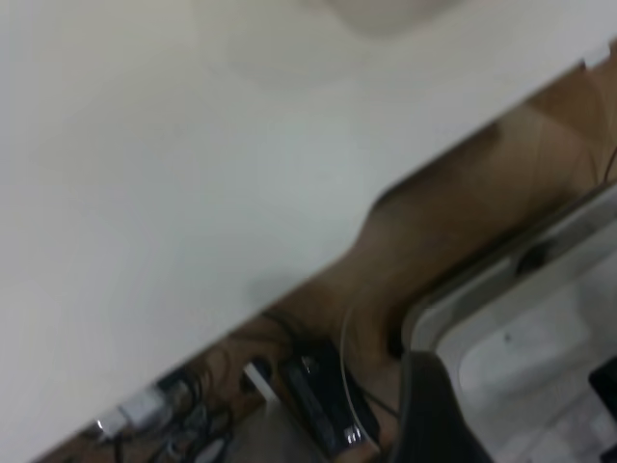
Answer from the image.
> Looking at this photo, what's the depth of the power strip at column 318, row 405, in cm? No need to be exact. Number only.
127
> Which sits further from the lens, point column 549, row 146 or point column 3, row 297?
point column 549, row 146
> Please identify which of point column 158, row 425 and point column 55, row 188 is nearest the camera.
point column 55, row 188
> What's the camera depth reading for point column 334, row 444, in cm? No need to be exact. Number only.
127
